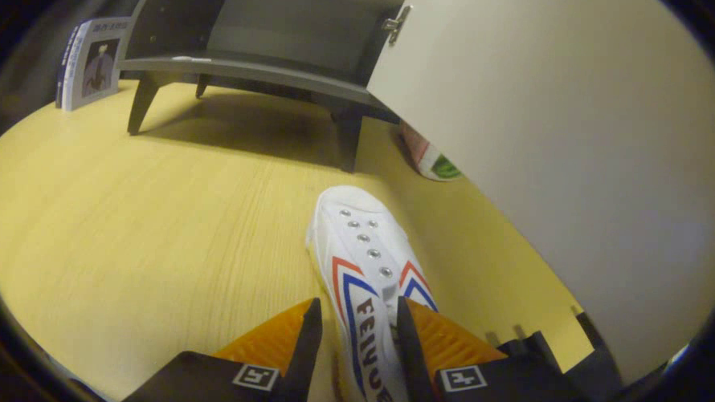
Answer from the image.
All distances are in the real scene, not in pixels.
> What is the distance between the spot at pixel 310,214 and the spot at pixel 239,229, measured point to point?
The direct distance between the spot at pixel 310,214 and the spot at pixel 239,229 works out to 74 mm.
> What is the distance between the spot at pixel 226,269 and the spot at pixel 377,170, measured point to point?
The direct distance between the spot at pixel 226,269 and the spot at pixel 377,170 works out to 267 mm.
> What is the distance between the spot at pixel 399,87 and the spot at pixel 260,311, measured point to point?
The direct distance between the spot at pixel 399,87 and the spot at pixel 260,311 works out to 236 mm.
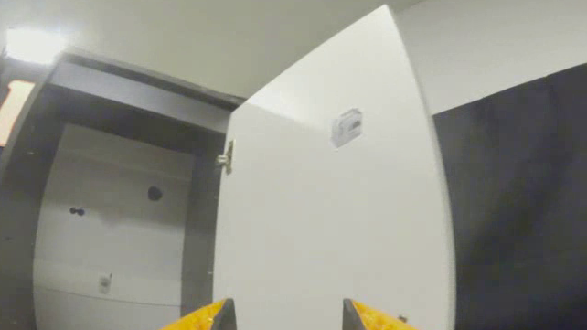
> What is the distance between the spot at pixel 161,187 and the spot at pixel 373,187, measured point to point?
The direct distance between the spot at pixel 161,187 and the spot at pixel 373,187 works out to 596 mm.
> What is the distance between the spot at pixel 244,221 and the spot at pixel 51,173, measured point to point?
The direct distance between the spot at pixel 244,221 and the spot at pixel 51,173 works out to 512 mm.
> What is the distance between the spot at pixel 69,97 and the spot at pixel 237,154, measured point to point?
The direct distance between the spot at pixel 69,97 and the spot at pixel 237,154 works out to 349 mm.
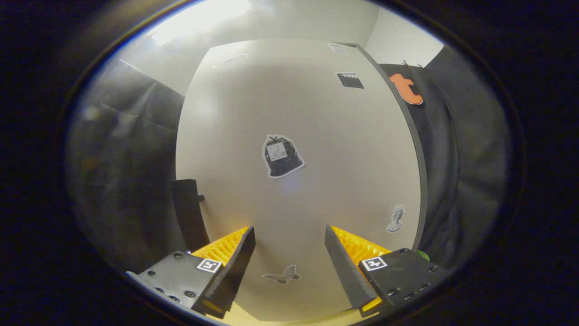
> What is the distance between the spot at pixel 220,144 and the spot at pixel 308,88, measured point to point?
The direct distance between the spot at pixel 220,144 and the spot at pixel 308,88 works out to 162 mm.
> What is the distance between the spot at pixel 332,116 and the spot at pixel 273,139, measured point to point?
The direct distance between the spot at pixel 332,116 and the spot at pixel 273,139 works out to 92 mm.
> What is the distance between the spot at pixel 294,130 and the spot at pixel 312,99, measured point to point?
The direct distance between the spot at pixel 294,130 and the spot at pixel 312,99 works out to 66 mm.
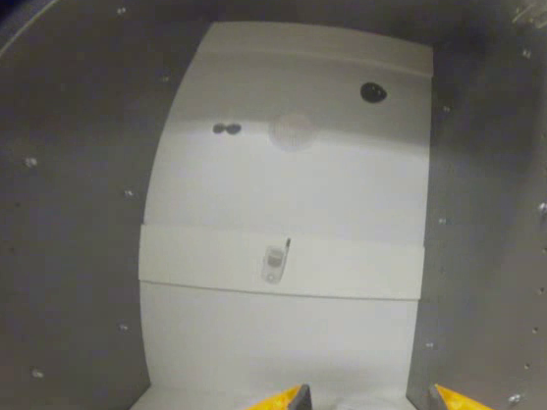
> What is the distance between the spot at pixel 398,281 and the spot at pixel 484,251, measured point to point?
The direct distance between the spot at pixel 398,281 and the spot at pixel 484,251 works out to 139 mm.
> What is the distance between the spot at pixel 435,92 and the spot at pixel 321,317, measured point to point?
The direct distance between the spot at pixel 435,92 and the spot at pixel 321,317 works out to 374 mm.
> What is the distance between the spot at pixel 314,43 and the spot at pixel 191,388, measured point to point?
The direct distance between the spot at pixel 314,43 and the spot at pixel 191,388 works out to 559 mm.
